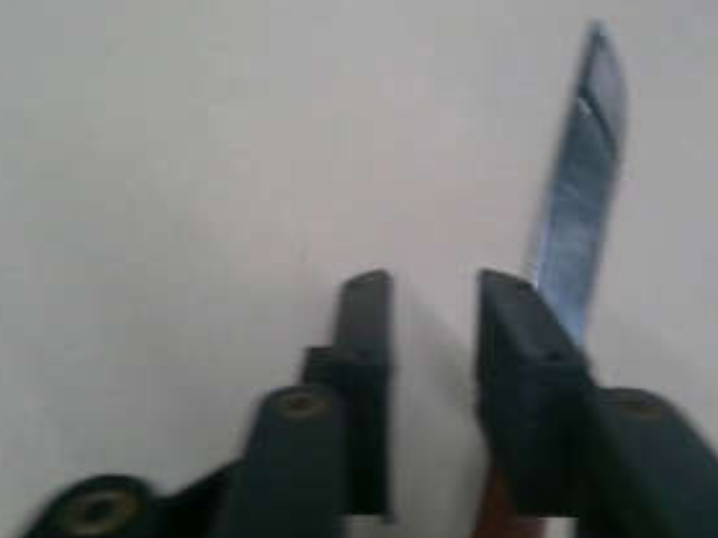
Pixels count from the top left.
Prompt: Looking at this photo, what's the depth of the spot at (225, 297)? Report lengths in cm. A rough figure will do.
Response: 15 cm

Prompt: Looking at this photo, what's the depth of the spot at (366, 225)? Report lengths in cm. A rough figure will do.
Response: 15 cm

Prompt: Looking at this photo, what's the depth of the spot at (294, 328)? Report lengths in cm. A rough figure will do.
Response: 14 cm

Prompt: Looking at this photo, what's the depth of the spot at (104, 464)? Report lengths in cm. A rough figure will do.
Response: 14 cm

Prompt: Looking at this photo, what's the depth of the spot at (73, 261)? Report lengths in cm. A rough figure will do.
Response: 15 cm

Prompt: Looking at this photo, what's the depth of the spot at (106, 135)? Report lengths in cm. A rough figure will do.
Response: 16 cm

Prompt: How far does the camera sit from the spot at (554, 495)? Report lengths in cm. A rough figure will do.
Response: 8 cm

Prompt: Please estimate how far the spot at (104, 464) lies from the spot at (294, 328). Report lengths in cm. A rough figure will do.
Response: 6 cm

